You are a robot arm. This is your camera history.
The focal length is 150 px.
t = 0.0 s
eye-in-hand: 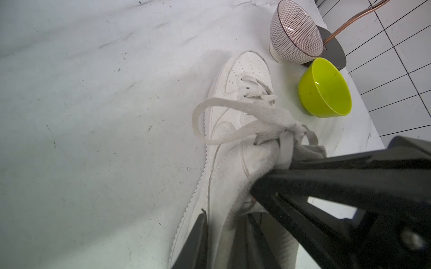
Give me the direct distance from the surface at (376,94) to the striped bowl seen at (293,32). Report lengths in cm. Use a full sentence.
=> In the real scene, the surface at (376,94) and the striped bowl seen at (293,32) are separated by 39.0 cm, point to point.
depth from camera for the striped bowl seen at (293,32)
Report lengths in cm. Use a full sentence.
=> The estimated depth of the striped bowl seen at (293,32) from the camera is 31.8 cm.
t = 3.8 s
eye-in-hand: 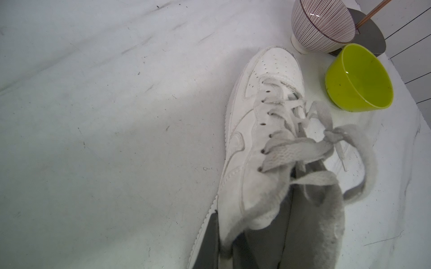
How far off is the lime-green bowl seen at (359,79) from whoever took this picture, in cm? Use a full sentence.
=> The range from the camera to the lime-green bowl seen at (359,79) is 28.6 cm.
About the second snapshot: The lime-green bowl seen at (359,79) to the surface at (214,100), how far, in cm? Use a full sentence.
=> In the real scene, the lime-green bowl seen at (359,79) and the surface at (214,100) are separated by 28.9 cm, point to point.
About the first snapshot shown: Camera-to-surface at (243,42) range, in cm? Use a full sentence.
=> The surface at (243,42) is at a depth of 27.8 cm.
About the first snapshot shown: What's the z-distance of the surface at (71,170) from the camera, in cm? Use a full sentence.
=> Along the camera's viewing axis, the surface at (71,170) is 13.1 cm out.
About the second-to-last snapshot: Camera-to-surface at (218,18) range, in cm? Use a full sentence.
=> Measured from the camera, the surface at (218,18) is 26.6 cm away.
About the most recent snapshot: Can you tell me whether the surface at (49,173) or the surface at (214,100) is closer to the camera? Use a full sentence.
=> Of the surface at (49,173) and the surface at (214,100), the lower depth value goes to the surface at (49,173).
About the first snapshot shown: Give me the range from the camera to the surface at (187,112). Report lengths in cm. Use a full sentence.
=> Along the camera's viewing axis, the surface at (187,112) is 19.2 cm out.
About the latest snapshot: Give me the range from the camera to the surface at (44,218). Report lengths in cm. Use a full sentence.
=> The camera depth at the surface at (44,218) is 12.2 cm.
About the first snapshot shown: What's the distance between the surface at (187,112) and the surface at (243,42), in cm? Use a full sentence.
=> The estimated distance from the surface at (243,42) to the surface at (187,112) is 17.9 cm.
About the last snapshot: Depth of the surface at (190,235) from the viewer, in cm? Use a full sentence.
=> The surface at (190,235) is at a depth of 15.0 cm.
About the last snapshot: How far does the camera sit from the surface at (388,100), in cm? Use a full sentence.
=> The camera's distance to the surface at (388,100) comes out to 24.2 cm.
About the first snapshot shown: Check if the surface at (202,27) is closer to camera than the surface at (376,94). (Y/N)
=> Y
